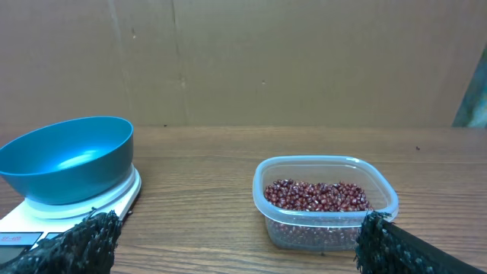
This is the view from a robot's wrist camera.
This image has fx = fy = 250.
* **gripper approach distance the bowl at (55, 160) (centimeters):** 26.5
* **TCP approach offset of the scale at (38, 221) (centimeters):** 16.8
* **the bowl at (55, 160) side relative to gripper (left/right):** left
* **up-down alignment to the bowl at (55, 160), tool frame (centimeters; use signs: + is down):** 12.8
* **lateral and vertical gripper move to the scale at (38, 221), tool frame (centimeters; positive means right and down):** (-26.4, 16.1)
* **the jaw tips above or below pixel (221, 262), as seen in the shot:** above
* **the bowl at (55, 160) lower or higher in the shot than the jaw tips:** higher
